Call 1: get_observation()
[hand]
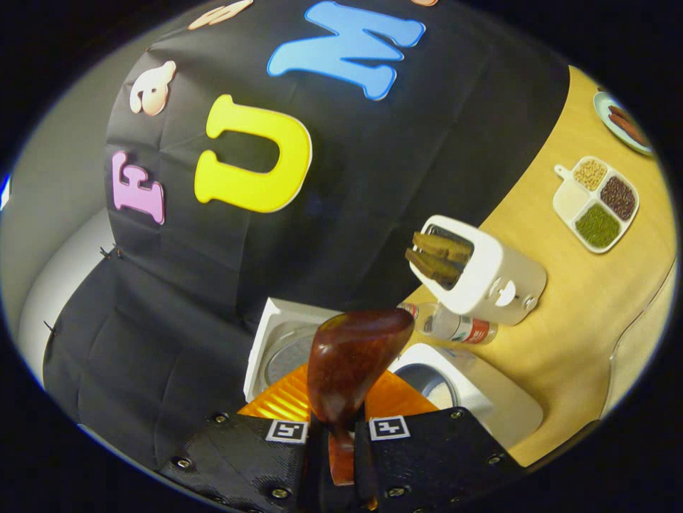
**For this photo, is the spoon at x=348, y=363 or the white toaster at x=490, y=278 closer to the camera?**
the spoon

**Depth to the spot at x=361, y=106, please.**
~15.2 inches

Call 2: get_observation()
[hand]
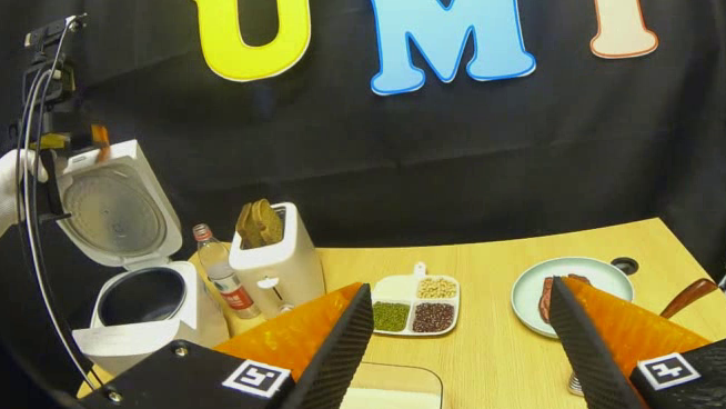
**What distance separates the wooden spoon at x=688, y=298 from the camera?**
~10.1 inches

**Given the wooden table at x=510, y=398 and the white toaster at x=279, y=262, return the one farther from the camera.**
the white toaster

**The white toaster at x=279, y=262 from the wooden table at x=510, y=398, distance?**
~15.4 inches

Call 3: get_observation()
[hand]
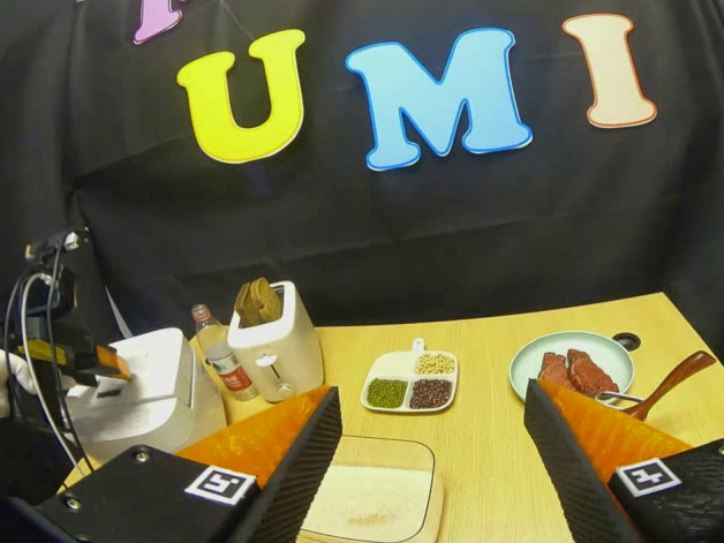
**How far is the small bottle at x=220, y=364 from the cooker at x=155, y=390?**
~6.3 inches

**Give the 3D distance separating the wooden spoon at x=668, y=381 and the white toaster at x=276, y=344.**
~21.0 inches

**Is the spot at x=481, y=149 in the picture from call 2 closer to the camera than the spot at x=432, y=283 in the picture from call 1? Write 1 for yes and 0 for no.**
0

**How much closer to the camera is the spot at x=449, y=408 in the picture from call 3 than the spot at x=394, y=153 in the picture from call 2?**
9.0 inches

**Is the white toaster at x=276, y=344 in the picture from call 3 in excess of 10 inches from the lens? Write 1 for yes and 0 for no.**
1

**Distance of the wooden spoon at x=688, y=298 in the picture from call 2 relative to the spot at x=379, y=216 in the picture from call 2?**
~25.9 inches

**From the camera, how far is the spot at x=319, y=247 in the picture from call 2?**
~35.8 inches

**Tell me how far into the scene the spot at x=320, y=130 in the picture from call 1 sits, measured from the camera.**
~16.9 inches

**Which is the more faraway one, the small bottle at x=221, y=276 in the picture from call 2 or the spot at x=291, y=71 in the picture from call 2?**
the spot at x=291, y=71 in the picture from call 2

